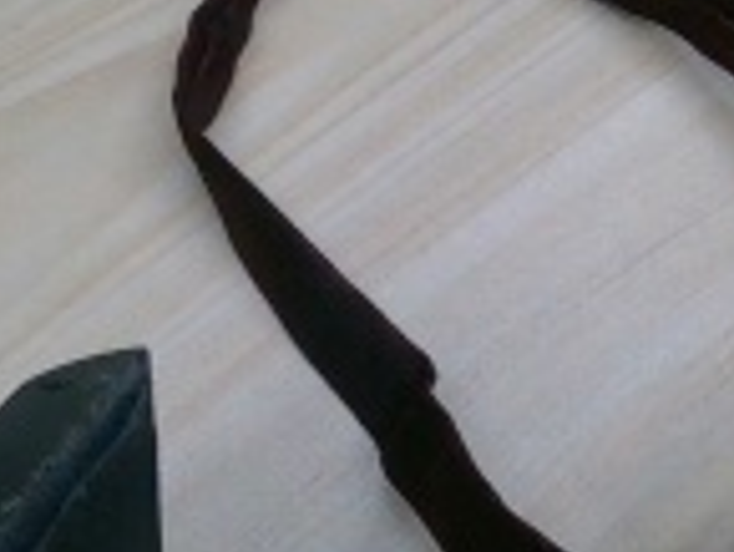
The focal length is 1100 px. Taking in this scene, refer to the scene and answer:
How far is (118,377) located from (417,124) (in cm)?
11.0

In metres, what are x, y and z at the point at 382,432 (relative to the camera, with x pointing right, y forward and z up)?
(0.002, 0.160, -0.023)

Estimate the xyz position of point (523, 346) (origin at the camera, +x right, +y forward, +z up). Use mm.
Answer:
(24, 167, -11)

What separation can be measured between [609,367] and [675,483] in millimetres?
21

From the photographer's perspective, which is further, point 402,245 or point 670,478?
point 402,245

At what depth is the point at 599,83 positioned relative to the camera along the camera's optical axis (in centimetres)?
19.6

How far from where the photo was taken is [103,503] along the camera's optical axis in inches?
3.34

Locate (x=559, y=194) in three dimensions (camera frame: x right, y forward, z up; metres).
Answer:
(0.032, 0.183, 0.013)

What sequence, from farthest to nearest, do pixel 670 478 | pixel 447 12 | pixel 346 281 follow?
pixel 447 12 → pixel 346 281 → pixel 670 478

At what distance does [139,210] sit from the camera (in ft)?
0.615

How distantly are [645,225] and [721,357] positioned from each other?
0.087ft

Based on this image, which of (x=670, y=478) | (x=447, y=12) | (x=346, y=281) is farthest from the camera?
(x=447, y=12)

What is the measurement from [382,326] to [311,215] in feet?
0.088

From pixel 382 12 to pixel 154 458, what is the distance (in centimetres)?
13.2

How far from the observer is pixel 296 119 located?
19.7 centimetres

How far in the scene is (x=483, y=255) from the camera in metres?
0.177

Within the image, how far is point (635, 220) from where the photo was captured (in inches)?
7.05

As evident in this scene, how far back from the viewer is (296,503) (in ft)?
0.511

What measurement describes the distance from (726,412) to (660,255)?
0.029m

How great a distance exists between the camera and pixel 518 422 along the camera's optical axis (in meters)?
0.160

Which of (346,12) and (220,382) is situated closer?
(220,382)

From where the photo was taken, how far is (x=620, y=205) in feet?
0.594

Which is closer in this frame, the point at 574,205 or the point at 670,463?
the point at 670,463
